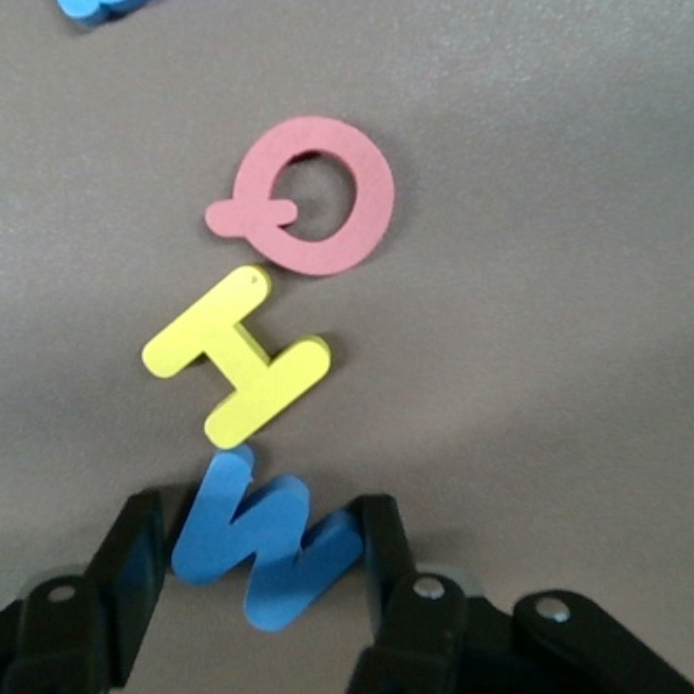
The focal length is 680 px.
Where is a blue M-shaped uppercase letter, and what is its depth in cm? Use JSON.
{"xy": [228, 528], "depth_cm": 14.7}
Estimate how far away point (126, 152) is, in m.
0.146
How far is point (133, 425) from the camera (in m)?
0.153
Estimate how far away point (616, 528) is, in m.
0.152
